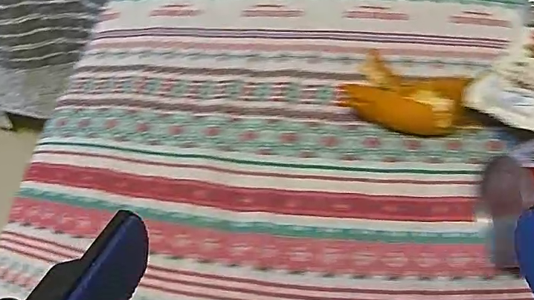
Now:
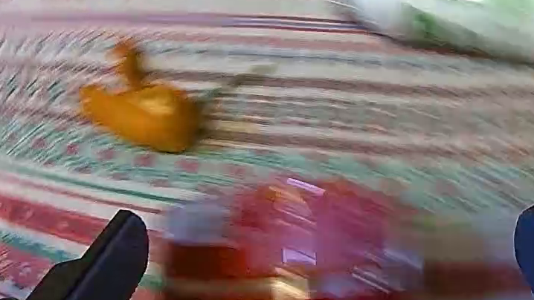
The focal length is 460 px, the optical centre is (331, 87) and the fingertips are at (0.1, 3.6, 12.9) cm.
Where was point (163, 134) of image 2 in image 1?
[438, 121]
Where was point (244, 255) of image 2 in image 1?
out of view
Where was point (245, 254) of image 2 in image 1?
out of view
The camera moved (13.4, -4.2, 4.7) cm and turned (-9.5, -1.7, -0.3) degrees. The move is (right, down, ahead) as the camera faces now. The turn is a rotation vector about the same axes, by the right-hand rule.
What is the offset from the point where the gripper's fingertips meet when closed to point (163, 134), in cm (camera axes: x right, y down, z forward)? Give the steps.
Same point in image 1: (438, 121)
Lens distortion: small
Without the rotation = (438, 121) rotated by (9.5, 1.7, 0.3) degrees = (453, 45)
Shift in x = 453 - 163 = 290 px
Pixels from centre = 453 - 331 = 122 px
Depth = (focal length * move right - pixels from centre * move ahead) / shift = (460 * 13.4 - 122 * 4.7) / 290 = (6164 - 573.4) / 290 = 5590.6 / 290 = 19.3 cm
Right of the camera ≈ -7.5 cm
Down from the camera ≈ 2.0 cm
Offset = (right, down, depth) - fingertips = (-7.5, 2.0, 19.3) - (0.1, 3.6, 12.9) = (-7.6, -1.6, 6.4) cm
Is that point where the fingertips would close? no
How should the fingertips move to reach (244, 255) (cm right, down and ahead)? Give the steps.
Same point in image 1: out of view, so can't triangulate
Depth ≈ 13.6 cm
Right of the camera ≈ -2.8 cm
Down from the camera ≈ 5.3 cm
Offset = (right, down, depth) - fingertips = (-2.8, 5.3, 13.6) - (0.1, 3.6, 12.9) = (-2.9, 1.7, 0.7) cm
Is that point where the fingertips would close? maybe
